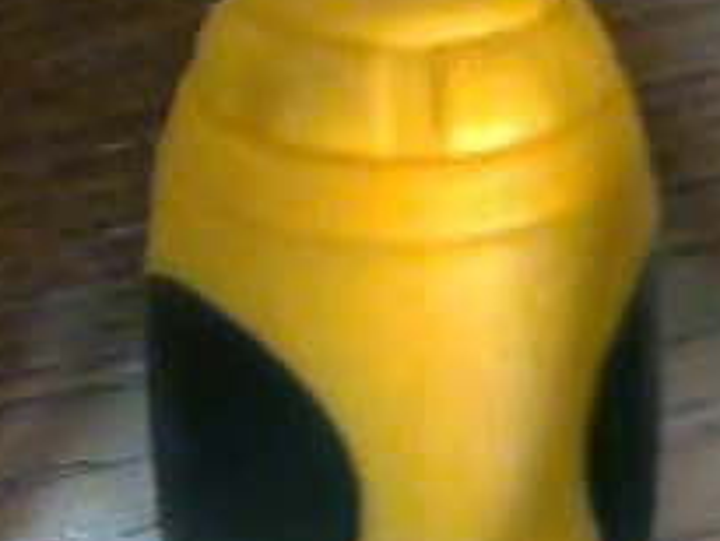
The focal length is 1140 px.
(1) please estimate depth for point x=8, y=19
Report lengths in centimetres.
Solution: 8 centimetres
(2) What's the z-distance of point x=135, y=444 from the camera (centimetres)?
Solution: 9 centimetres
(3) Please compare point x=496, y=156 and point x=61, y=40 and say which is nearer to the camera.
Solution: Point x=496, y=156
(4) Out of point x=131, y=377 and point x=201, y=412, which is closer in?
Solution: Point x=201, y=412
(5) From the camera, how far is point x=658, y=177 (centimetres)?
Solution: 8 centimetres
